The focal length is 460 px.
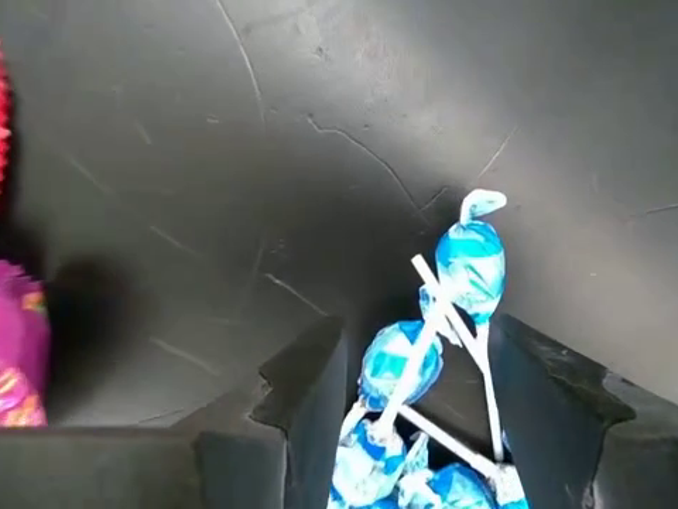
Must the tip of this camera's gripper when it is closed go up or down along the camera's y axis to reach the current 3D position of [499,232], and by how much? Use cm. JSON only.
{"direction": "up", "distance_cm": 2.5}

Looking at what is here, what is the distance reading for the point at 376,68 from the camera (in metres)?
0.12

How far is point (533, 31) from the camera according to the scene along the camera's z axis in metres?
0.12

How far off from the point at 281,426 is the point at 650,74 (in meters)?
0.13

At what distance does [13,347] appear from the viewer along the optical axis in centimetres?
11.4

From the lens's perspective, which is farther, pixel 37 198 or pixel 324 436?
pixel 37 198

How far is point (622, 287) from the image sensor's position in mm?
127

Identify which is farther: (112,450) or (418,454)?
(418,454)

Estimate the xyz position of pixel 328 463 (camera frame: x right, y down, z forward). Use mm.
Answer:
(-2, 41, 90)

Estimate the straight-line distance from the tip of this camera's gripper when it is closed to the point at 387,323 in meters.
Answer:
0.03

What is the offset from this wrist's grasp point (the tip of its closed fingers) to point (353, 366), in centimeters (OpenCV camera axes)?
(-1.4, 1.4, 2.7)

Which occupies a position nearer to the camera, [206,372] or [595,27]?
[595,27]

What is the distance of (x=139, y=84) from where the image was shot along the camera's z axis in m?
0.12

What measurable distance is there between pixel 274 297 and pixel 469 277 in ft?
0.18

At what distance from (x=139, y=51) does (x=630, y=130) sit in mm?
133

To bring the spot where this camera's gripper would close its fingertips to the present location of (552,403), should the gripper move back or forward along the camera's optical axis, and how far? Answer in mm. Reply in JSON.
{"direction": "back", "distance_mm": 36}

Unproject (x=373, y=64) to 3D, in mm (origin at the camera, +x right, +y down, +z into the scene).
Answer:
(9, -50, 120)

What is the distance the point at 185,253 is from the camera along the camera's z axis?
5.21 inches

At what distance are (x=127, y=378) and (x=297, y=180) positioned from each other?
7.8cm

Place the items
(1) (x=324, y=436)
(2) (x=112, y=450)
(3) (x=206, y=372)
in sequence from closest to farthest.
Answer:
(2) (x=112, y=450), (1) (x=324, y=436), (3) (x=206, y=372)

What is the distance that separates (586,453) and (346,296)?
7.9 centimetres

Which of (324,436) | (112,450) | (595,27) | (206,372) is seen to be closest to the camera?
(112,450)

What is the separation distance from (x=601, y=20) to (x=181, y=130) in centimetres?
11.5

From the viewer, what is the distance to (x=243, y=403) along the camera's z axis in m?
0.07

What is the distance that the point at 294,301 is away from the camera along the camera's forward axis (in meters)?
0.13

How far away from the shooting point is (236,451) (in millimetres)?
47

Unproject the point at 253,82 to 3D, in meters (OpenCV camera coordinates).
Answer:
(-0.022, -0.045, 0.123)
